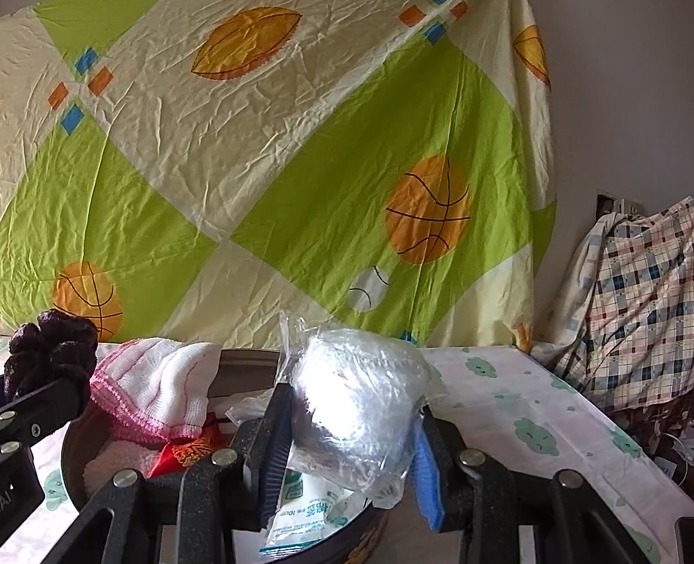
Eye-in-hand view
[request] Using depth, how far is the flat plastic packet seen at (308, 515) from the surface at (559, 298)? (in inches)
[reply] 22.6
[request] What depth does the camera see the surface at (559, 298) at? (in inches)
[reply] 21.4
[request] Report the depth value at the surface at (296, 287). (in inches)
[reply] 19.7
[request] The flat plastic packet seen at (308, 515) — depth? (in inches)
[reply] 6.9
